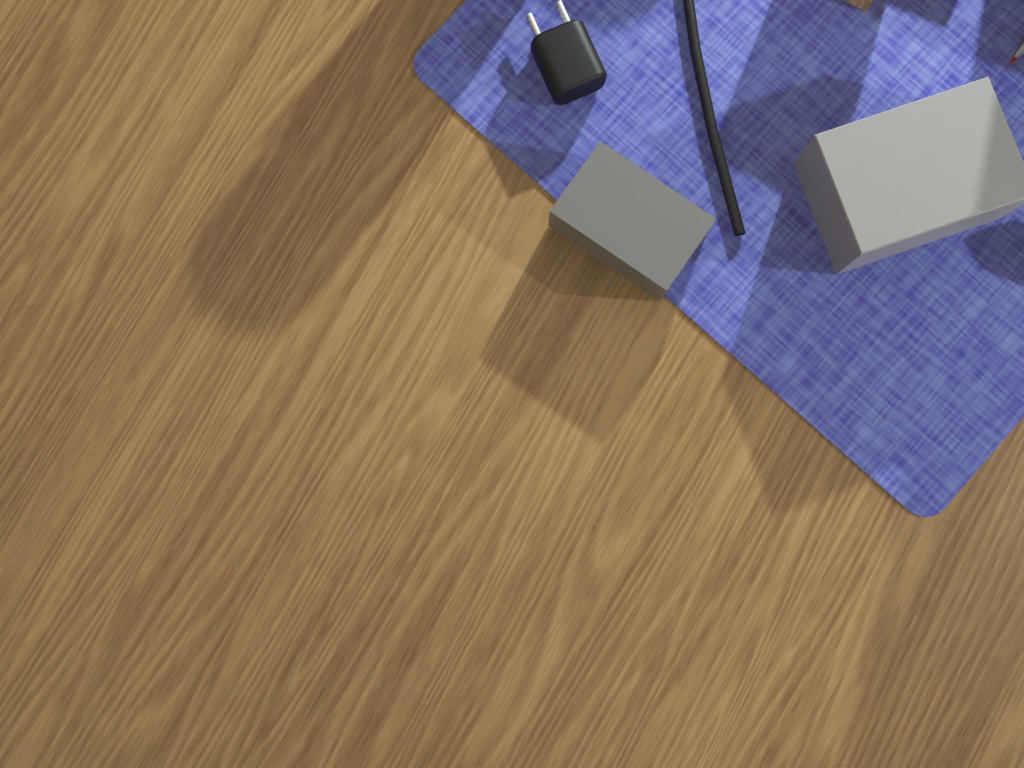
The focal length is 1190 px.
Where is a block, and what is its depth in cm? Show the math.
Pixel: (630, 220)
Edges: (571, 181), (687, 259)
Span in the image = sqrt((687 - 571)**2 + (259 - 181)**2) = 140 px
Actual span ~ 7.8 cm
Distance from the camera = focal length * actual span / span in the image = 1190 * 7.8 / 140 = 66.3 cm
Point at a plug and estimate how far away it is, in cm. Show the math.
Pixel: (566, 59)
Edges: (536, 64), (590, 39)
Span in the image = sqrt((590 - 536)**2 + (64 - 39)**2) = 60 px
Actual span ~ 3.4 cm
Distance from the camera = focal length * actual span / span in the image = 1190 * 3.4 / 60 = 67.4 cm
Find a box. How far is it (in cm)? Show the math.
Pixel: (912, 175)
Edges: (811, 209), (1014, 140)
Span in the image = sqrt((1014 - 811)**2 + (209 - 140)**2) = 214 px
Actual span ~ 11.3 cm
Distance from the camera = focal length * actual span / span in the image = 1190 * 11.3 / 214 = 62.8 cm
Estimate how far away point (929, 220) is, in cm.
64.3
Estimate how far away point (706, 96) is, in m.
0.697
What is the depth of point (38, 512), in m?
0.673
